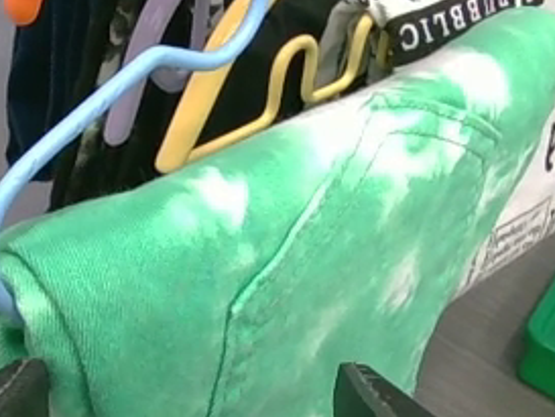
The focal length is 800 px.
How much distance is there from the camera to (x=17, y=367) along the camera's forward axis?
0.13m

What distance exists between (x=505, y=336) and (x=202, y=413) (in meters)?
0.61

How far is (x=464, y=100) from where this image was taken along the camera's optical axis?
24.3 centimetres

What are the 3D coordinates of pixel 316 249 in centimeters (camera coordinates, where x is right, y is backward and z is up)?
(0.9, -19.5, -1.0)

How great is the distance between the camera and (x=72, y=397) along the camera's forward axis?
5.95 inches

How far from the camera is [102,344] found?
0.491 ft

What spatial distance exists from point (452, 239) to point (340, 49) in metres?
0.10

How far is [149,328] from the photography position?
158mm

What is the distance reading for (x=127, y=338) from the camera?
0.507 feet

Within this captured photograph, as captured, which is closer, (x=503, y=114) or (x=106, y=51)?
(x=503, y=114)

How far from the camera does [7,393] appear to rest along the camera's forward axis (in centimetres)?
11.9

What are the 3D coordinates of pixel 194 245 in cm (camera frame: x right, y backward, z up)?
(-1.8, -16.6, -0.8)

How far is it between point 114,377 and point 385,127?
0.10 metres

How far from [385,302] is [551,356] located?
48.0cm

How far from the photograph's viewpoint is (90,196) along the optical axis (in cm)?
38.1

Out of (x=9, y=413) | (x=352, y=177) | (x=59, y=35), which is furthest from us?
(x=59, y=35)

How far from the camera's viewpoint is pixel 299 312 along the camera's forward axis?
0.654 feet

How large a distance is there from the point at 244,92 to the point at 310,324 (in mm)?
153

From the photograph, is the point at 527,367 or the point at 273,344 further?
the point at 527,367

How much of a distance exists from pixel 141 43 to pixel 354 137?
0.526ft

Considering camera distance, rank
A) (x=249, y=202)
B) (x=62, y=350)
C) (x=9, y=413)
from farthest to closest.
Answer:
(x=249, y=202) > (x=62, y=350) > (x=9, y=413)

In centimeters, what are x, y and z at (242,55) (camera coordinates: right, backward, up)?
(-1.5, -32.8, 6.1)
